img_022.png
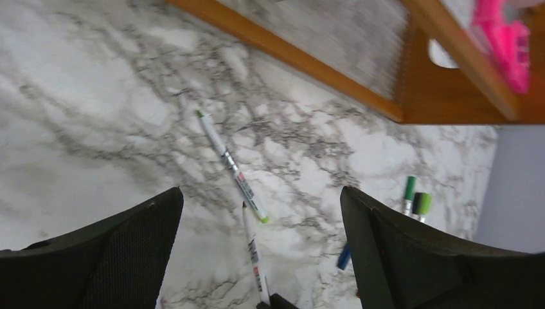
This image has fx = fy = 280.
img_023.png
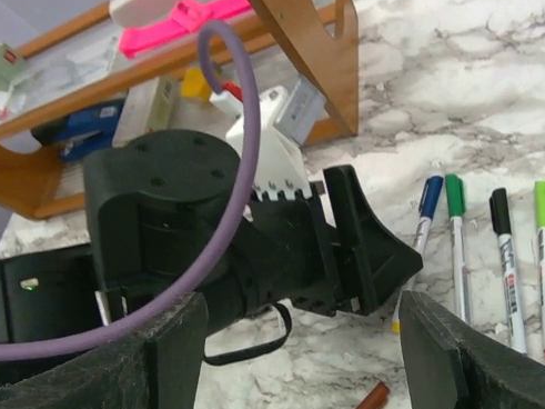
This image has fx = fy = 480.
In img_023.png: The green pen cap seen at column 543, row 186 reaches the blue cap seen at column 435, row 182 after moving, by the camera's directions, 7.5 cm to the left, 0.8 cm up and 4.2 cm forward.
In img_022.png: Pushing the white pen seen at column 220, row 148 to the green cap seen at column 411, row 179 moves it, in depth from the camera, farther
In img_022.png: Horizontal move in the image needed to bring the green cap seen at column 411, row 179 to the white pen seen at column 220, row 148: left.
